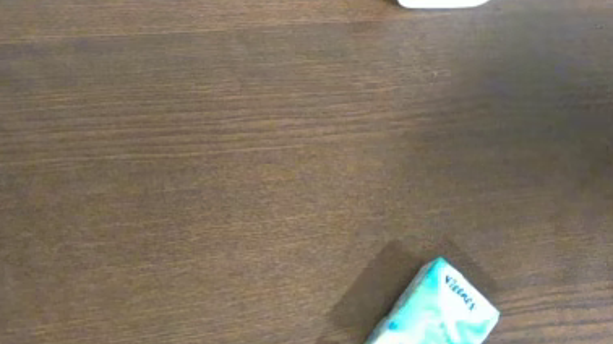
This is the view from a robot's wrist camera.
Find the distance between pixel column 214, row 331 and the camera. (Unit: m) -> 0.327m from the camera.
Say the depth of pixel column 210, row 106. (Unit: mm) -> It's roughly 389mm from the lens.
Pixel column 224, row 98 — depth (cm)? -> Close to 39.4cm.
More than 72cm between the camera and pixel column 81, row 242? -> Nope.
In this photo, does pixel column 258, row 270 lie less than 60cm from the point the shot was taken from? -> Yep.
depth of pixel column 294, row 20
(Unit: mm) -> 436mm from the camera.
